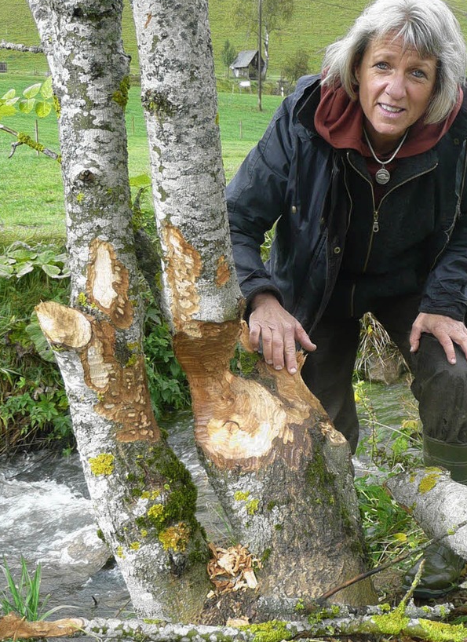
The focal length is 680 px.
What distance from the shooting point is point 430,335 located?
10.6 feet

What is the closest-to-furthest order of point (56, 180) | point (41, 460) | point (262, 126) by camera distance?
point (41, 460) → point (56, 180) → point (262, 126)

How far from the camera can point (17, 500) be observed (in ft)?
17.9

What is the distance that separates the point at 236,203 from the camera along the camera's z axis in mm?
3207

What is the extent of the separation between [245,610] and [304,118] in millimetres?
2020

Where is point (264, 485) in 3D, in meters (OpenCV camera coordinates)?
(0.11, 0.58, 2.41)

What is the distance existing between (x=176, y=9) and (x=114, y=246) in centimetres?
76

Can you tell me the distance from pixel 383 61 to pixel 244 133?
22989 mm

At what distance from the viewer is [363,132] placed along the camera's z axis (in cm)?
301

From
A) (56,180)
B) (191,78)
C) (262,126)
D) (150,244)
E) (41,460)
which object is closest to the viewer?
(191,78)

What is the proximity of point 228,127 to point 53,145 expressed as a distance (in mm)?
11932

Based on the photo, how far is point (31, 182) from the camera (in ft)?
36.9

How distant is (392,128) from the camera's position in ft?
9.43

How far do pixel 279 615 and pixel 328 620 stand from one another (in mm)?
160

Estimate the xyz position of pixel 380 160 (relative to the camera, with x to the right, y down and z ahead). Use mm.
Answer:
(657, -719, 3063)

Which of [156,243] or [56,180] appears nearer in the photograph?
[156,243]

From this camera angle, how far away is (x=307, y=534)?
238 cm

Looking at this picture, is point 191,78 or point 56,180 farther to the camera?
point 56,180

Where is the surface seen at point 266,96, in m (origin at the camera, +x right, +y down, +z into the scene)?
(2.37, -16.16, 49.13)

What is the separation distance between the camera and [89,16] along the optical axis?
2.10 meters

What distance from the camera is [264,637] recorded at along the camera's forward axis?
212 cm

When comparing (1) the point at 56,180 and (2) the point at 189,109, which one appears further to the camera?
(1) the point at 56,180

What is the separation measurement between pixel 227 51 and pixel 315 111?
68.2m
